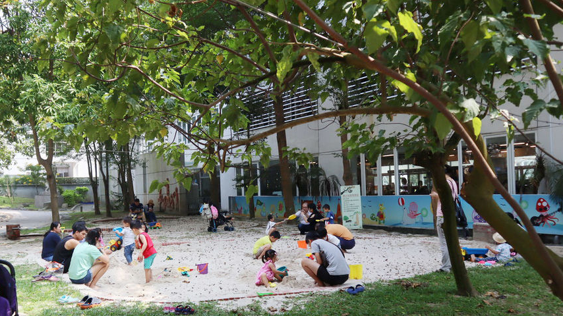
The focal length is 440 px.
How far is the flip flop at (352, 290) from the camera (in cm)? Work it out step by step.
Opposite edges: (344, 292), (364, 287)
Actual size ≈ 32.1 cm
Apparent size = √((364 - 344)² + (292 - 287)²) = 21 px
Distance = focal length × actual size / apparent size = 440 × 32.1 / 21 = 672.6 cm
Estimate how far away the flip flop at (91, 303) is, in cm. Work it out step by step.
Opposite edges: (79, 307), (101, 299)
Actual size ≈ 33.7 cm
Apparent size = √((101 - 79)² + (307 - 299)²) = 23 px
Distance = focal length × actual size / apparent size = 440 × 33.7 / 23 = 644.7 cm
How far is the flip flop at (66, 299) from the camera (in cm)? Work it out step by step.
Opposite edges: (58, 299), (78, 299)
Actual size ≈ 31.9 cm
Apparent size = 78 - 58 = 20 px
Distance = focal length × actual size / apparent size = 440 × 31.9 / 20 = 701.8 cm
